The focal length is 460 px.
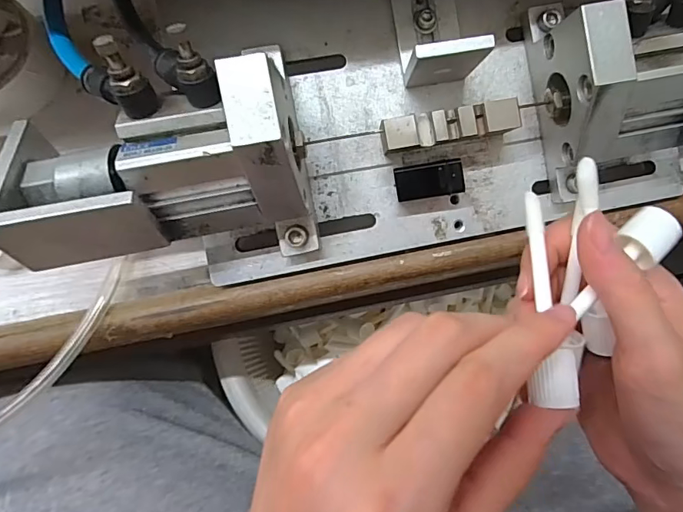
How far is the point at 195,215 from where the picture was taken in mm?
223

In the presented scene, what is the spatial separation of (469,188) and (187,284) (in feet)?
0.56

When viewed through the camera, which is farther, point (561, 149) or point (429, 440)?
point (561, 149)

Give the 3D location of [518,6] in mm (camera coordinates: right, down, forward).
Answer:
(102, -143, 236)

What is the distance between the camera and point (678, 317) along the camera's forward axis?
0.547 feet

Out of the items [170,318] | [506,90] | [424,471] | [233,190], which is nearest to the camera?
[424,471]

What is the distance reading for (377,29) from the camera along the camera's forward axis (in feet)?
0.80

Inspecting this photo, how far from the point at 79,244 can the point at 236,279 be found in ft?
0.25

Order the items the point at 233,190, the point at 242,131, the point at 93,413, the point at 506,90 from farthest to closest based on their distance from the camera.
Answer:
the point at 93,413 → the point at 506,90 → the point at 233,190 → the point at 242,131

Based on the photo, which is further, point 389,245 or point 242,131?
point 389,245

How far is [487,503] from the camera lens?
149 millimetres

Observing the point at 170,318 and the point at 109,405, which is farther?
the point at 109,405

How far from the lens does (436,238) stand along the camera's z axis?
0.26m

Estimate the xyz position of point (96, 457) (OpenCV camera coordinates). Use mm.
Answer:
(-155, 128, 351)

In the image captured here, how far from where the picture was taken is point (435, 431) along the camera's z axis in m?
0.12

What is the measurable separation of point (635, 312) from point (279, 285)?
0.18 meters

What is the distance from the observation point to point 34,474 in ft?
1.14

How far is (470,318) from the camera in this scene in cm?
14.4

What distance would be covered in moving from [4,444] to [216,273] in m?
0.20

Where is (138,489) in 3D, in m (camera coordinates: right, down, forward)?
(-0.127, 0.148, 0.349)

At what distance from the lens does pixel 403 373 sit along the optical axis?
0.449ft

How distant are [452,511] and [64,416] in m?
0.30

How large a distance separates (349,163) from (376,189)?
0.02 m
